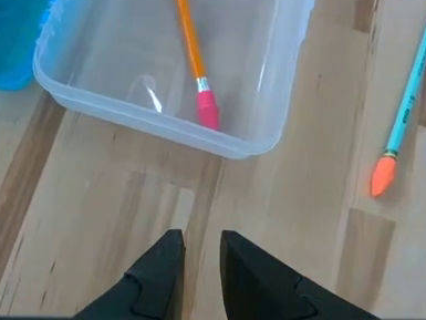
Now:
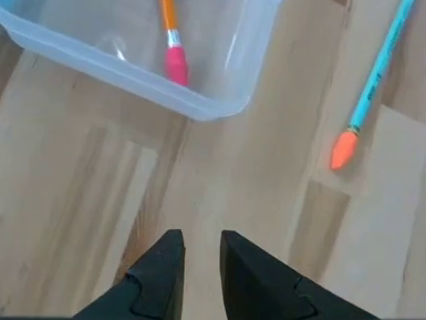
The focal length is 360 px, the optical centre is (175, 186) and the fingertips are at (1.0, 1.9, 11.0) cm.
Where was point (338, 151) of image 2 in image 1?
[377, 178]
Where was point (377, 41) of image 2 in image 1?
[407, 64]
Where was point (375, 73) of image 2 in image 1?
[408, 96]
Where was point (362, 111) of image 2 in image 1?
[398, 134]
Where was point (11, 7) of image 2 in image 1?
[54, 74]
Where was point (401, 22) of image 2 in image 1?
out of view
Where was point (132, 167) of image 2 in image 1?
[172, 207]
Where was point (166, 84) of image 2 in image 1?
[198, 130]
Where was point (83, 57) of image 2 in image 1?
[119, 111]
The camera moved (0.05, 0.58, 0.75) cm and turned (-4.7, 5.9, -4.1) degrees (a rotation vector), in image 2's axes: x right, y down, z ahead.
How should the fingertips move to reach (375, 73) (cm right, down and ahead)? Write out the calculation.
Same point in image 1: (408, 96)
Lens distortion: small
Corrected for the turn = (408, 96) rotated by (4.7, -5.9, 4.1) degrees = (369, 85)
Shift in y = 85 - 73 = 12 px
Pixels from centre = 85 - 186 = -101 px
Depth = (focal length × move down - pixels from centre × move ahead) / shift = (360 × 0.58 - (-101) × 0.75) / 12 = (208.8 - (-75.75)) / 12 = 284.55 / 12 = 23.7 cm
Right of the camera ≈ 13.3 cm
Down from the camera ≈ -7.5 cm
From the fingertips = (right, down, depth) - fingertips = (13.3, -7.5, 23.7) - (1.0, 1.9, 11.0) = (12.3, -9.4, 12.7) cm
Between the fingers? no
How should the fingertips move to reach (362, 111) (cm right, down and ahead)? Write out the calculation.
Same point in image 1: (398, 134)
Lens distortion: small, but the point shifts too little to triangulate reliably
Depth by eye ≈ 23.4 cm
Right of the camera = (x - centre x) × depth / focal length = (362 - 175) × 23.4 / 360 = 12.2 cm
Down from the camera = (y - centre y) × depth / focal length = (111 - 186) × 23.4 / 360 = -4.9 cm
From the fingertips = (right, down, depth) - fingertips = (12.2, -4.9, 23.4) - (1.0, 1.9, 11.0) = (11.2, -6.8, 12.4) cm
Between the fingers? no
